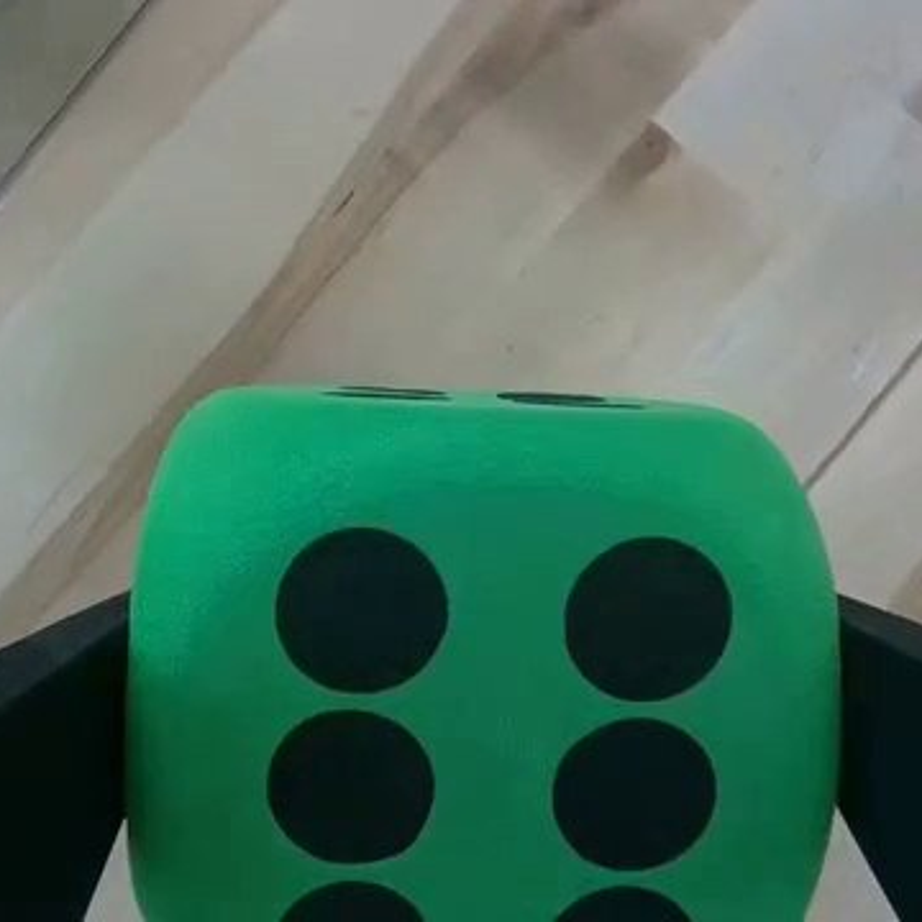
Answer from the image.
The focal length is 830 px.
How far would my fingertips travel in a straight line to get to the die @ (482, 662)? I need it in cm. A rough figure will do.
3 centimeters

